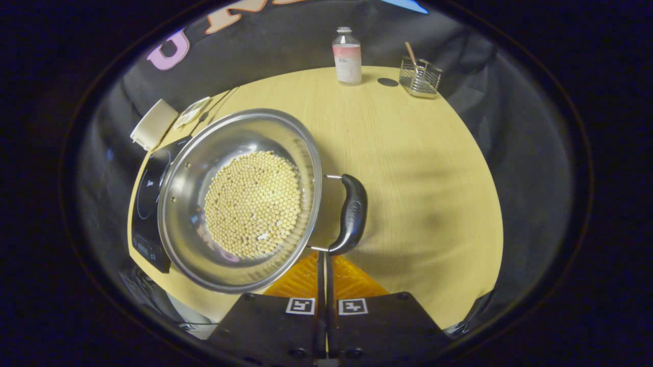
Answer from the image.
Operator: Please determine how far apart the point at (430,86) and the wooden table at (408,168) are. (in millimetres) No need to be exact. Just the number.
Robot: 256
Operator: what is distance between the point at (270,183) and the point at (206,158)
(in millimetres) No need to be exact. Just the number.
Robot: 141
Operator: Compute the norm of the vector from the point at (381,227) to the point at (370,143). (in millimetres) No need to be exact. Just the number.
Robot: 139
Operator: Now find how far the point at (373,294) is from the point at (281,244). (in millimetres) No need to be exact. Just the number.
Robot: 134
